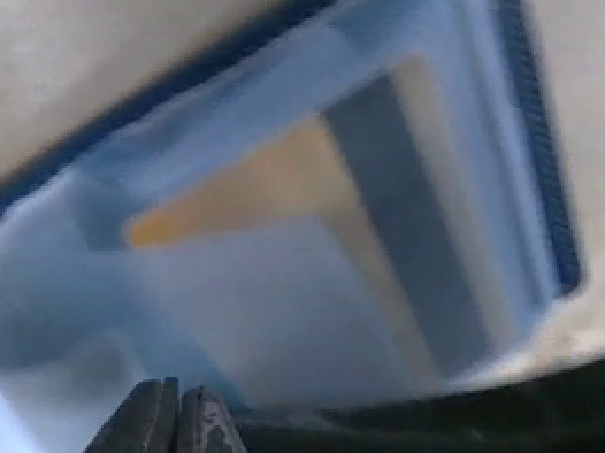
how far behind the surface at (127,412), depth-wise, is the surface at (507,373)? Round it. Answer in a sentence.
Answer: The gap is 0.12 meters.
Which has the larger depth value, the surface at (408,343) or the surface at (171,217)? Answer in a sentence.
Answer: The surface at (408,343) is the more distant one.
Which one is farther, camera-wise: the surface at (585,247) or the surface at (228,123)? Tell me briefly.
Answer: The surface at (585,247), I'd say.
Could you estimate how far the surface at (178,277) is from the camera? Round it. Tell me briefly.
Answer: Estimated at 0.17 meters.
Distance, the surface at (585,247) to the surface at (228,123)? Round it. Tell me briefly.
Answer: Looks like 0.11 meters.
